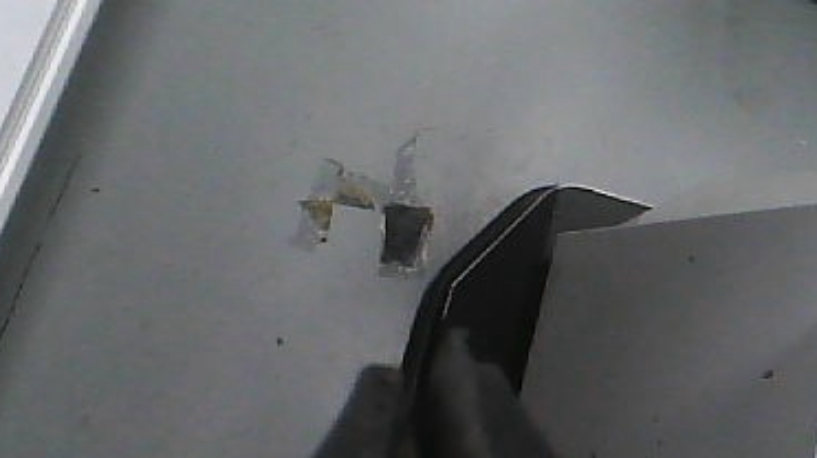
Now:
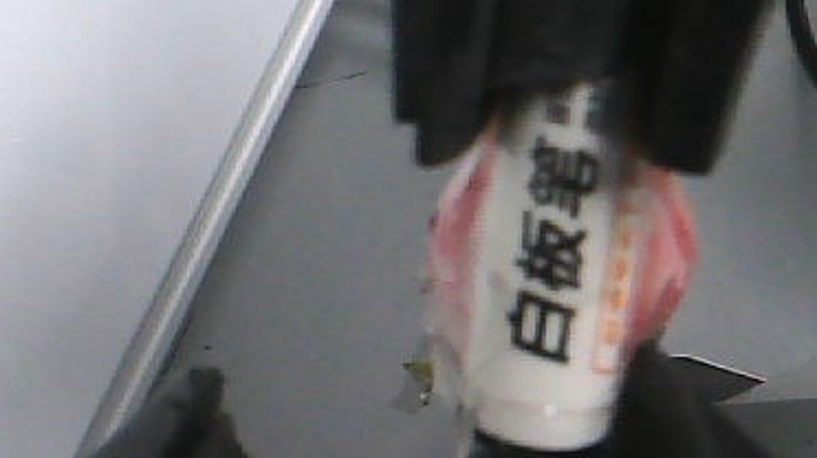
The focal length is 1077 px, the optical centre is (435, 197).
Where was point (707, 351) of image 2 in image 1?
[597, 178]
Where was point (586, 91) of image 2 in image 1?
moved
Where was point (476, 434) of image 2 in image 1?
moved
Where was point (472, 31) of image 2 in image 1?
moved
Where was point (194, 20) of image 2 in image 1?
out of view
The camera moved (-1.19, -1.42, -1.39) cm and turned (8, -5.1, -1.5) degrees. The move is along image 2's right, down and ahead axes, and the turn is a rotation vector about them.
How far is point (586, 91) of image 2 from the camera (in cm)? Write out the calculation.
In image 1: it moved, so can't triangulate
Depth by eye ≈ 9.8 cm
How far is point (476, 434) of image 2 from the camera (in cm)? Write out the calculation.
In image 1: it moved, so can't triangulate
Depth by eye ≈ 10.9 cm
